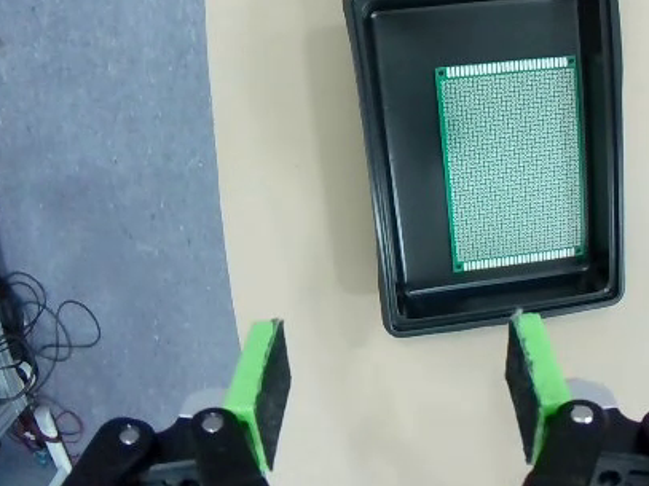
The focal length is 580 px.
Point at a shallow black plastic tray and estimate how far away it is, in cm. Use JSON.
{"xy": [413, 24], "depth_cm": 29.8}
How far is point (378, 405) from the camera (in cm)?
35.8
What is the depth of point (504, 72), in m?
0.306
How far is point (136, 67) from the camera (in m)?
1.145
